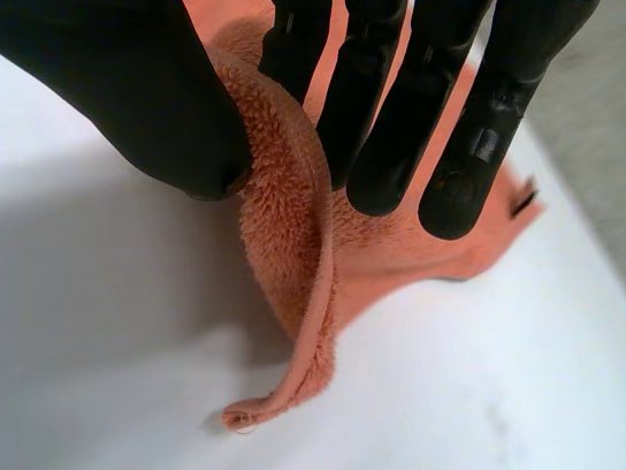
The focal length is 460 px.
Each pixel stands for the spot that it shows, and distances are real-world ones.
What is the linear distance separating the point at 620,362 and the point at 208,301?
448 millimetres

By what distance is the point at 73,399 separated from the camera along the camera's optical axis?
0.132 m

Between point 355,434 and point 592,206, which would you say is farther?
point 592,206

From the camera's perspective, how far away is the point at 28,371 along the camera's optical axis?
12.7 centimetres

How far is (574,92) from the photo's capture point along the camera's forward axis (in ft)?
1.700

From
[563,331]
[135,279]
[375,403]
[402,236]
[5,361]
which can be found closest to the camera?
[5,361]

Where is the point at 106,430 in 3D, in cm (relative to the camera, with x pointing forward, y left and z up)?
(13.5, 6.2, -5.8)

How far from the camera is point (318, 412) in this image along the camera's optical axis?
187mm

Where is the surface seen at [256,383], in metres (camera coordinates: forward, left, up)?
(0.174, 0.022, -0.056)

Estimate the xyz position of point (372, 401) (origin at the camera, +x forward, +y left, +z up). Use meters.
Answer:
(0.209, -0.027, -0.076)

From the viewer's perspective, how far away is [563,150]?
54.2 centimetres

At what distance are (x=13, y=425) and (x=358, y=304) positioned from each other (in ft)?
0.487

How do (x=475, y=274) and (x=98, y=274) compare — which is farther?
(x=475, y=274)

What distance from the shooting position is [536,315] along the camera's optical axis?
35.9 cm

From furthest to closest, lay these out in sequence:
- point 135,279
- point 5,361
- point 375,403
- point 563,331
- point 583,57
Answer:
point 583,57, point 563,331, point 375,403, point 135,279, point 5,361

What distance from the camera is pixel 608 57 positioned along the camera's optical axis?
1.606 ft

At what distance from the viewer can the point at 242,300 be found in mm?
183

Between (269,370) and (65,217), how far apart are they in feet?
0.307

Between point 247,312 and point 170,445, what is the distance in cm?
5.6

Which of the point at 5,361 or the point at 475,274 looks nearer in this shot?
the point at 5,361

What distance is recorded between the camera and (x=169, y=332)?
159 mm

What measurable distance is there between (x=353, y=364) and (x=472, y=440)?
90 mm

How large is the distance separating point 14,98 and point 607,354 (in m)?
0.498
